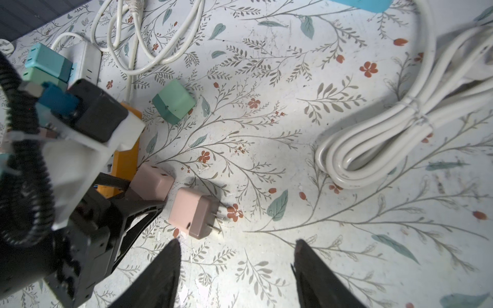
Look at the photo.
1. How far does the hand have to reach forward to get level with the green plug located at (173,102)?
Around 16.7 cm
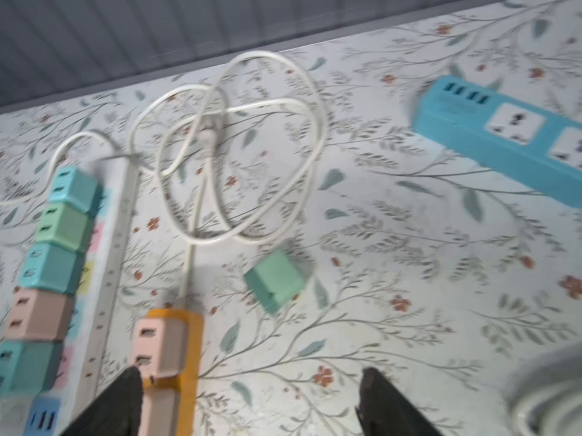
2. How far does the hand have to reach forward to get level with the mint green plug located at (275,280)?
Around 14.8 cm
